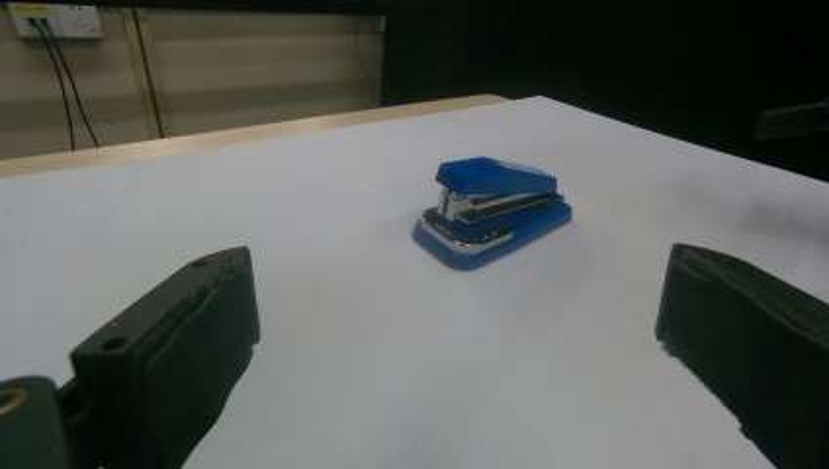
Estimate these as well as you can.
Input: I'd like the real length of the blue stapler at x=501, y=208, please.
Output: 10.7 centimeters
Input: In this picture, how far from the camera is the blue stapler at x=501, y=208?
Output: 30.0 centimeters
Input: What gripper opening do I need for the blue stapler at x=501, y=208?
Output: 6.9 centimeters
